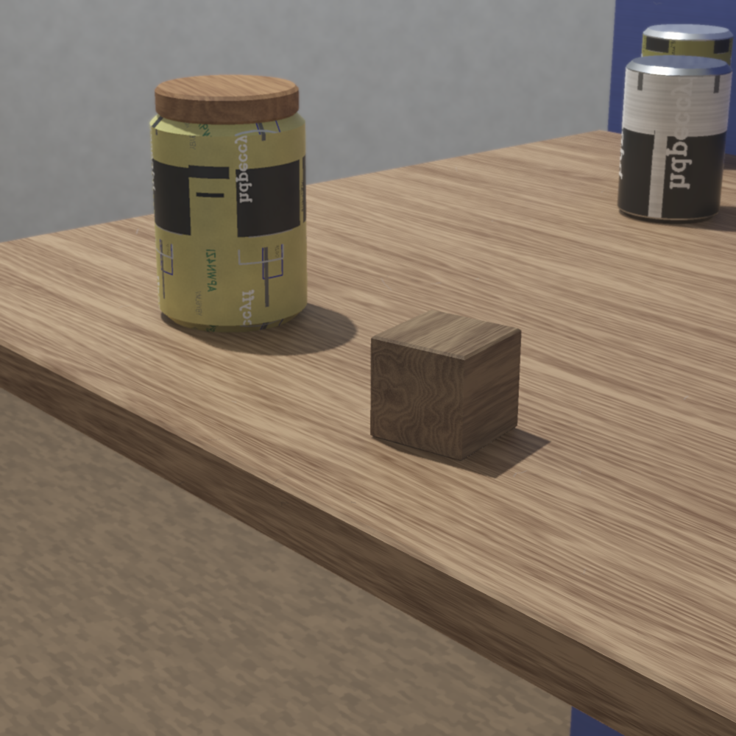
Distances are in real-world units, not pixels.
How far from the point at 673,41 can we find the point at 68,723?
1310mm

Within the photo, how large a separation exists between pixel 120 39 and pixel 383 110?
2.510 feet

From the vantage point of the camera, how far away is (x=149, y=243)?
0.971 m

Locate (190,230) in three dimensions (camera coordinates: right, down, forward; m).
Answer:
(-0.096, -0.074, 0.774)

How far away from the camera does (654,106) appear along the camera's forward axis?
3.285 feet

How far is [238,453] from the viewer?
2.100 ft

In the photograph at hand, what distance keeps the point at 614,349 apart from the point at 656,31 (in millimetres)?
505

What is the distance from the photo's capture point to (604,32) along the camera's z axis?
386.2 cm

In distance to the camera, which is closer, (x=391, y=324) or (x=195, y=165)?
(x=195, y=165)

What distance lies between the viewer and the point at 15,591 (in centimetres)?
235.6

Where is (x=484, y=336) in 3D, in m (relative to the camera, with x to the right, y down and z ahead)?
(0.052, -0.014, 0.640)

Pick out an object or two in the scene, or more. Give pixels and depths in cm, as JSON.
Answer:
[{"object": "block", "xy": [444, 383], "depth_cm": 62.4}]

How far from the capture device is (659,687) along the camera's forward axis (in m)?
0.470

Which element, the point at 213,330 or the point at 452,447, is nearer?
the point at 452,447

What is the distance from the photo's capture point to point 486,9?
12.722 feet

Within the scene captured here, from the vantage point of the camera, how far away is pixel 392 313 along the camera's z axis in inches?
32.65

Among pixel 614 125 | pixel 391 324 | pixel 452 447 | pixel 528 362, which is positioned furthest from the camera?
pixel 614 125

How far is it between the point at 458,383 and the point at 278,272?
20.1 cm
